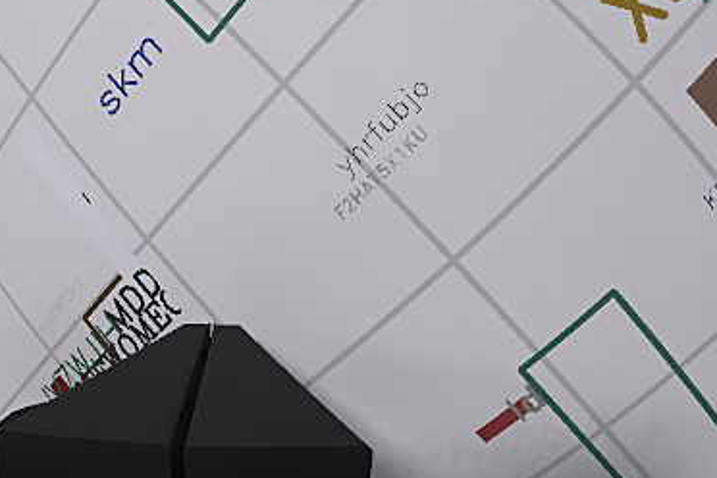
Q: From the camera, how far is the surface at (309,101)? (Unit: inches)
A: 5.5 inches
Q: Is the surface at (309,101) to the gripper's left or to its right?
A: Right
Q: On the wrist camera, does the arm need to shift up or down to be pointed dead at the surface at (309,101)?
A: Up
